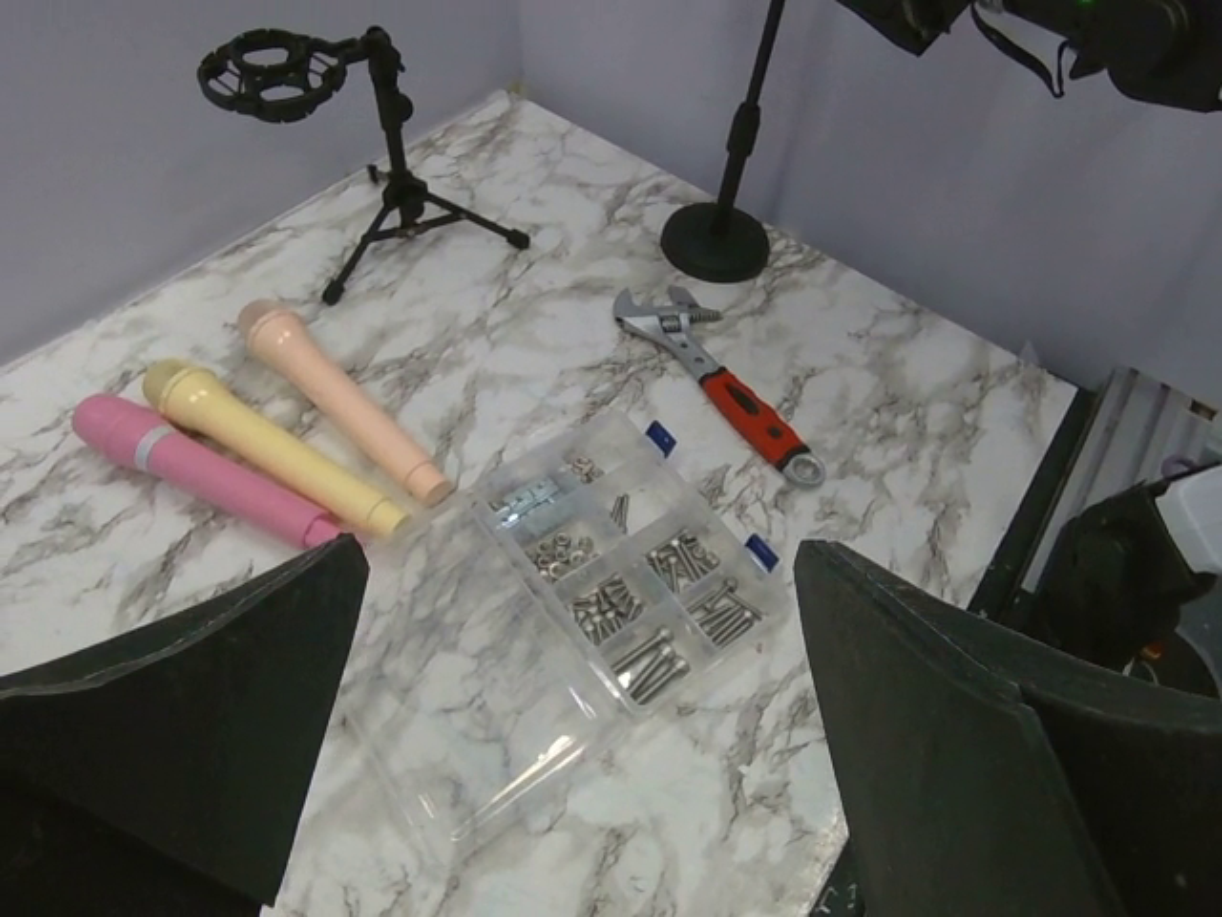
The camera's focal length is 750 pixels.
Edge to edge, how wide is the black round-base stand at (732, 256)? 0.109 m.
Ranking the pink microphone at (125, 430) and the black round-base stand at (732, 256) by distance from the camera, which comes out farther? The black round-base stand.
